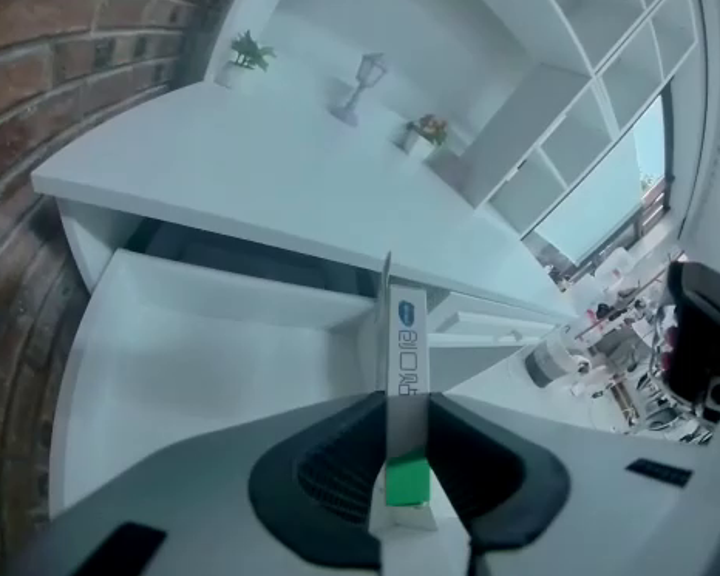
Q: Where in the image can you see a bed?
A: not in view
